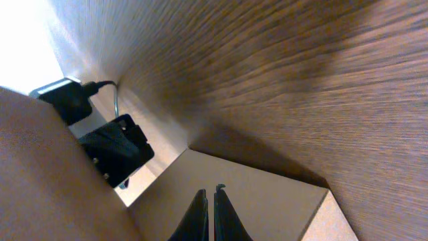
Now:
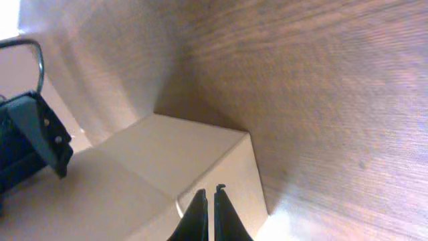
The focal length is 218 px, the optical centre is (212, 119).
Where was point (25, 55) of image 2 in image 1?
hidden
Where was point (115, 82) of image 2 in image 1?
[144, 120]
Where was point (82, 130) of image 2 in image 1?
hidden
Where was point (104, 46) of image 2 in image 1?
[122, 87]
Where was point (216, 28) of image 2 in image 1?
[241, 57]
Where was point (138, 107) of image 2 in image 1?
[173, 145]
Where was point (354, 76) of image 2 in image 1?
out of view
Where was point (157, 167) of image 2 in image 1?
out of view
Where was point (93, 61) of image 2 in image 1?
[119, 101]
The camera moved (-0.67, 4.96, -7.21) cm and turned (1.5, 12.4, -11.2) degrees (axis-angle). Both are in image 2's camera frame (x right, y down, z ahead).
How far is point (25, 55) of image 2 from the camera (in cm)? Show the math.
In image 1: hidden, so can't triangulate
Depth by eye ≈ 81.0 cm
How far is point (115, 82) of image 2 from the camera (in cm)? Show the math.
In image 1: (144, 120)
Lens distortion: small
With the camera's turn undone = (144, 120) rotated by (-1.5, -12.4, 11.2) degrees = (89, 107)
Disparity in x = 89 - 115 = -26 px
Pixels from centre = 89 - 212 = -123 px
Depth = (focal length × move right - pixels from centre × move ahead) / disparity = (218 × (-0.67) - (-123) × (-7.21)) / (-26) = (-146.06 - 886.83) / (-26) = -1032.89 / (-26) = 39.7 cm
